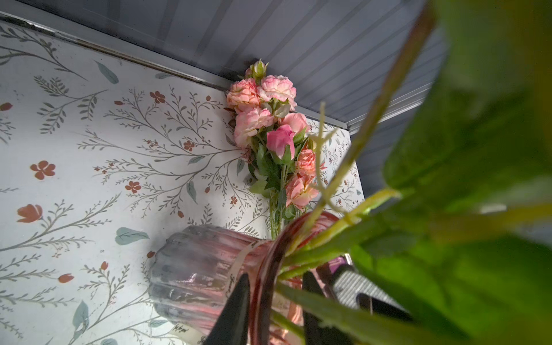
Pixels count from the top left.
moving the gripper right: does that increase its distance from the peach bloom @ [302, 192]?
No
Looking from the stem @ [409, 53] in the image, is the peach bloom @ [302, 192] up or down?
down
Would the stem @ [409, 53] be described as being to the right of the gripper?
Yes
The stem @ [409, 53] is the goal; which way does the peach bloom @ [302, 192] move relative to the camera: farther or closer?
closer
